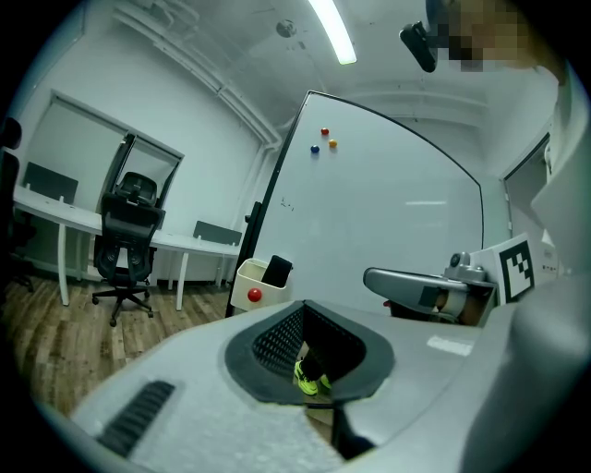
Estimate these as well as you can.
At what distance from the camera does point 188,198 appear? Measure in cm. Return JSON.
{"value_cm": 164.3}

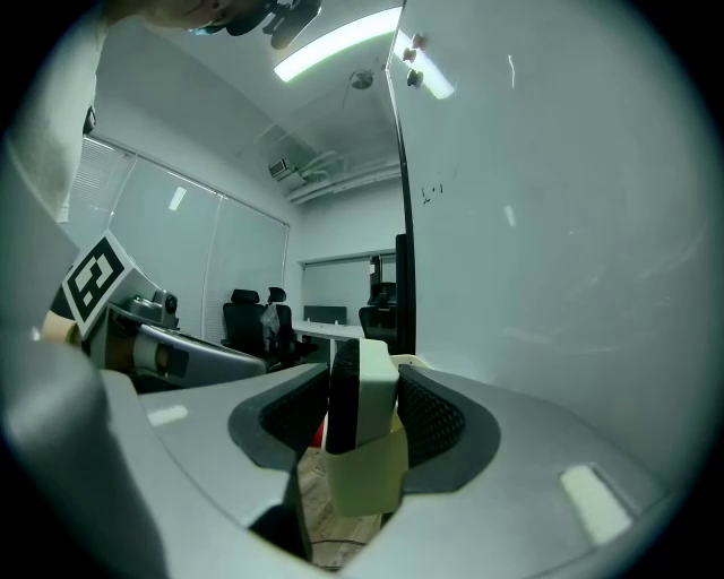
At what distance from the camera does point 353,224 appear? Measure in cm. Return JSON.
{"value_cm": 251.1}

